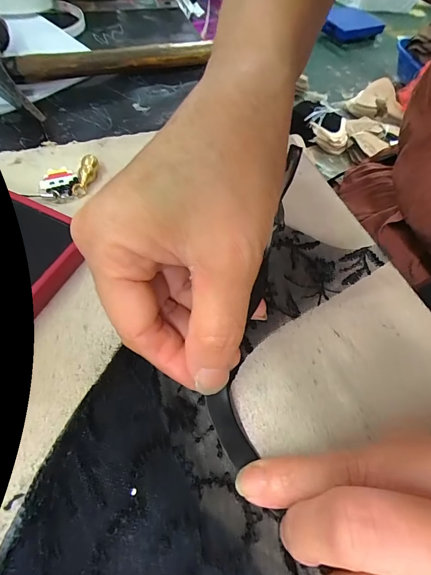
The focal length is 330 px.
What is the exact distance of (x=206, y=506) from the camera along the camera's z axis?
11.9cm

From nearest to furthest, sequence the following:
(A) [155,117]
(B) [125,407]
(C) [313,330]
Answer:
(B) [125,407]
(C) [313,330]
(A) [155,117]

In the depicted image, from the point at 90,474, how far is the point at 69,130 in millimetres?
268

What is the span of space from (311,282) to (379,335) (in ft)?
0.14

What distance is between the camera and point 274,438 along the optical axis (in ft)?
0.46

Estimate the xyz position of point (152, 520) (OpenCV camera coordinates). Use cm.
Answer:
(-2.1, 7.7, 10.8)

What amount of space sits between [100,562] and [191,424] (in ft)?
0.17

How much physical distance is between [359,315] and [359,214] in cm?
15.8

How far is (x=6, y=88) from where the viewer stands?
0.26 m

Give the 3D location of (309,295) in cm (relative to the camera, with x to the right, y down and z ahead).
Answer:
(4.9, 0.4, 17.2)

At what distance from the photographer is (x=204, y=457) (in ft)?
0.42

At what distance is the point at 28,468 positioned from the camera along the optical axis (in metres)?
0.12

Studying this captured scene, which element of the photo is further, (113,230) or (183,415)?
(183,415)

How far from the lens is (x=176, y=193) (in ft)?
0.35

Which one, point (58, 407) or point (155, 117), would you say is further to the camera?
point (155, 117)

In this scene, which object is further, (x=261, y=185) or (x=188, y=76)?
(x=188, y=76)

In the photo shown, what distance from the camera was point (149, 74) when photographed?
31.7 cm

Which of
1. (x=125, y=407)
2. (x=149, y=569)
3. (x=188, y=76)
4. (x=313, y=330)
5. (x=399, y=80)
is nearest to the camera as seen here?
(x=149, y=569)

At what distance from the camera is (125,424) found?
12.0cm

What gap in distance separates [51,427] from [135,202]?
0.10m

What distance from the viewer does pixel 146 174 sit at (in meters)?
0.11

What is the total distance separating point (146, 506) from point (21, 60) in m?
0.34

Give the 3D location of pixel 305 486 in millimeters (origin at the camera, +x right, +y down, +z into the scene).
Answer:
(31, 69, 113)
